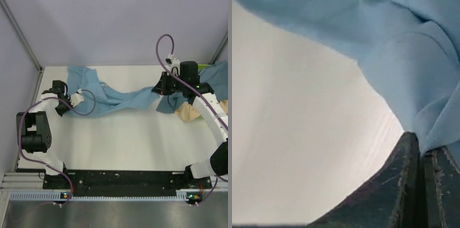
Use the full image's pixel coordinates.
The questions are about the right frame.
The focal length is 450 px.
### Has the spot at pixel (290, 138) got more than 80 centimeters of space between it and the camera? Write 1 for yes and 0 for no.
0

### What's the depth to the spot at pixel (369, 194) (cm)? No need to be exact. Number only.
10

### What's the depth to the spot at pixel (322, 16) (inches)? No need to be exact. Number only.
19

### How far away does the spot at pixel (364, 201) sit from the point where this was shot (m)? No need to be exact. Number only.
0.09

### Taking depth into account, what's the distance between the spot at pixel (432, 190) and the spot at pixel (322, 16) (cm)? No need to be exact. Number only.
40

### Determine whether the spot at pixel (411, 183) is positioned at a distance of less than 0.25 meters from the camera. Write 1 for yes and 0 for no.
1

